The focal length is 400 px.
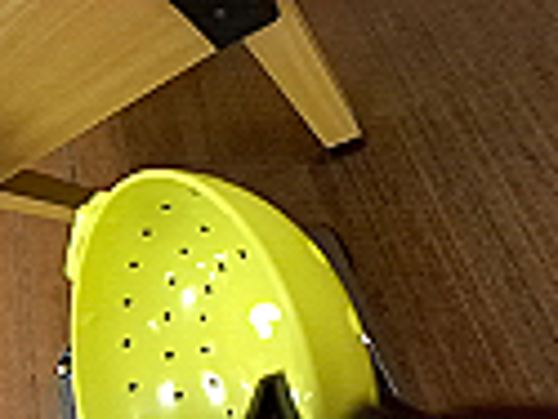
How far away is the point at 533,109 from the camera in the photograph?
77.3 cm

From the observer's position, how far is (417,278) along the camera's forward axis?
0.816m

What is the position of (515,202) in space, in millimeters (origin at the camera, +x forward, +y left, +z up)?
(762, -428, 12)

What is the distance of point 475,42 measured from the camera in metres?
0.838

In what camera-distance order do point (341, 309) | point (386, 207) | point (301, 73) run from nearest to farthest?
point (341, 309) → point (301, 73) → point (386, 207)

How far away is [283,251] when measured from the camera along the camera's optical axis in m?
0.167

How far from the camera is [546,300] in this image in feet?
2.360

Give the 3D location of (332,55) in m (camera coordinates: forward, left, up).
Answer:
(0.974, -0.127, 0.369)

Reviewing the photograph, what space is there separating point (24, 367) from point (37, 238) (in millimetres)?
461

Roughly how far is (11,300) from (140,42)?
1574mm

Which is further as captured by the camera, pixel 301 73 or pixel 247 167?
pixel 247 167

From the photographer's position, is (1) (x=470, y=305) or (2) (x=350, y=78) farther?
(2) (x=350, y=78)

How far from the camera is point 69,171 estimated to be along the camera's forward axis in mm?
1429

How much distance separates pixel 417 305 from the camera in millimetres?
808

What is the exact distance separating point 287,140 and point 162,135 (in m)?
0.440

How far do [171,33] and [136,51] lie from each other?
1.24 inches

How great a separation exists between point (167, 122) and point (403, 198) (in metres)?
0.747

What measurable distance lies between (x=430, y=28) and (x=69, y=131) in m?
0.799

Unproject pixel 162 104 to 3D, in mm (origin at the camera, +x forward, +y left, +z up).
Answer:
(1243, 364, 329)

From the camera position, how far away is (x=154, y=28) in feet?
0.924

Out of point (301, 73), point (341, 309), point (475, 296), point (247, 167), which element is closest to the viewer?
point (341, 309)

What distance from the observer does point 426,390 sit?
77.9cm

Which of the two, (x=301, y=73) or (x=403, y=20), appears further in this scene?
(x=403, y=20)
